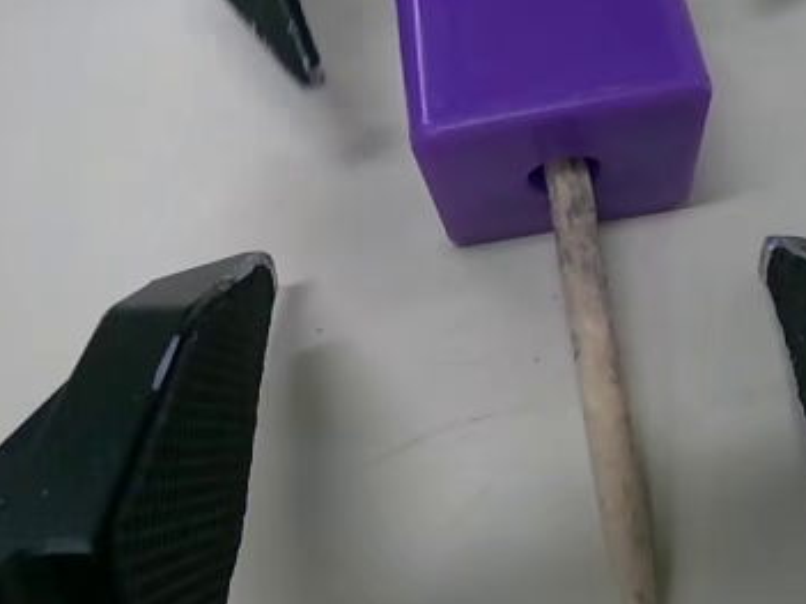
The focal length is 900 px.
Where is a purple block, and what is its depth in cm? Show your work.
Pixel: (552, 47)
Endpoints: (405, 85), (693, 27)
Apparent size = √((693 - 405)² + (85 - 27)²) = 294 px
Physical size ≈ 2.9 cm
Depth = focal length · physical size / apparent size = 900 · 2.9 / 294 = 8.9 cm
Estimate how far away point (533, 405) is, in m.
0.101
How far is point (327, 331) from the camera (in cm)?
10.8
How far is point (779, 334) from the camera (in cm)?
9.8
